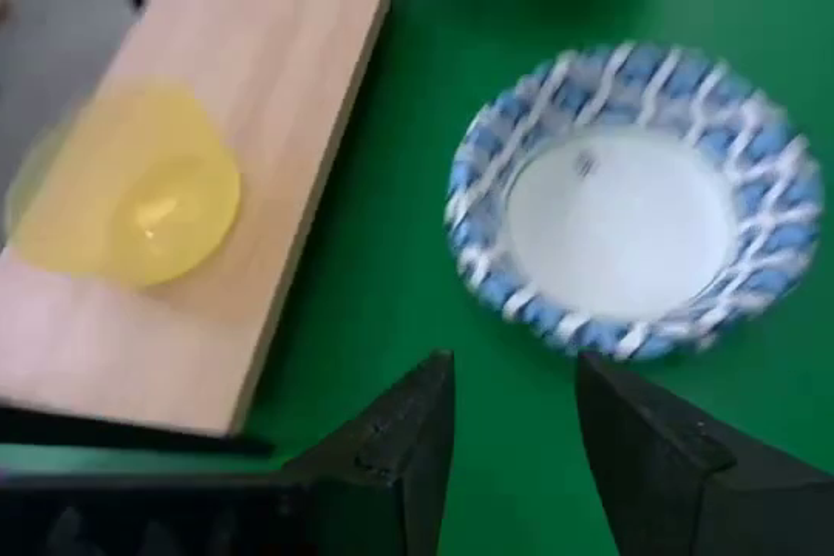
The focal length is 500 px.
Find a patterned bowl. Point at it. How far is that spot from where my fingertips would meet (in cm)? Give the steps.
Where the fingertips would meet: pixel (517, 370), depth ≈ 11.0 cm
Patterned bowl: pixel (637, 203), depth ≈ 30.2 cm
Ahead = object depth - fingertip depth = 30.2 - 11.0 = 19.2 cm
Right of the fingertips ≈ 9.1 cm
Down from the fingertips ≈ -6.7 cm
Distance = √(ahead² + right² + down²) = √(19.2² + 9.1² + (-6.7)²) = 22.3 cm
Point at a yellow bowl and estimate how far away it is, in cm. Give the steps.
Pixel: (124, 190)
Opposite edges: (36, 264), (216, 128)
Span in the image = √((216 - 36)² + (264 - 128)²) = 226 px
Real span ≈ 13.0 cm
Distance from the camera = focal length · real span / span in the image = 500 · 13.0 / 226 = 28.8 cm
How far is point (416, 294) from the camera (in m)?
0.31
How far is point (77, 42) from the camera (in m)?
1.79
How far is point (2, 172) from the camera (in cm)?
159.3
